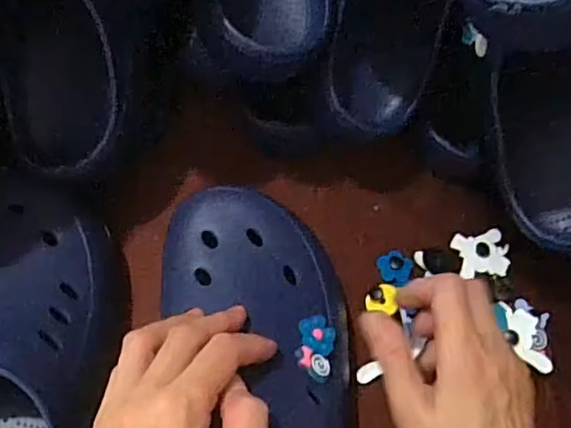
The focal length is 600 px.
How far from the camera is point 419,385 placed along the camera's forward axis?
0.324 metres

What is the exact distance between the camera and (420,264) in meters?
0.444

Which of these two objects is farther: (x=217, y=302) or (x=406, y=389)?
(x=217, y=302)

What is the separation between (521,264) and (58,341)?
0.327 meters

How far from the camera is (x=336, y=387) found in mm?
364

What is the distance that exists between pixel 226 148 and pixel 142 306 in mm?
134

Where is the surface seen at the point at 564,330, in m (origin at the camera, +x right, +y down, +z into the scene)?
(0.201, 0.084, 0.434)

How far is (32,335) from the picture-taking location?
1.129 feet

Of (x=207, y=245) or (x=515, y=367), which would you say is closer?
(x=515, y=367)

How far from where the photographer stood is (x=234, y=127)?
1.511ft

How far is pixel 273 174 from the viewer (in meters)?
0.472

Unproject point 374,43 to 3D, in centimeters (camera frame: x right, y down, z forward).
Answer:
(6.5, -12.5, 44.0)

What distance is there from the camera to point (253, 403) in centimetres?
27.8

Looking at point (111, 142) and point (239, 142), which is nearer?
point (111, 142)

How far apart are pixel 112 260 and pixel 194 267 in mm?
79

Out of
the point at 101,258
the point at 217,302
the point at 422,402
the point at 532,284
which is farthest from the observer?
the point at 532,284

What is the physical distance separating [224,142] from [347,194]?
0.106 m

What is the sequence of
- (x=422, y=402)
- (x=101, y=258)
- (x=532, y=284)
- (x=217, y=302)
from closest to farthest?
(x=422, y=402) < (x=217, y=302) < (x=101, y=258) < (x=532, y=284)

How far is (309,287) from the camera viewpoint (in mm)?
384

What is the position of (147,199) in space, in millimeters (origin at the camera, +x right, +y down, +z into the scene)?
(-102, -10, 444)

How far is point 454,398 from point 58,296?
0.780ft

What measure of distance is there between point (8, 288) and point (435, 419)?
0.259 meters

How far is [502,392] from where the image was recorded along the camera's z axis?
0.317 metres
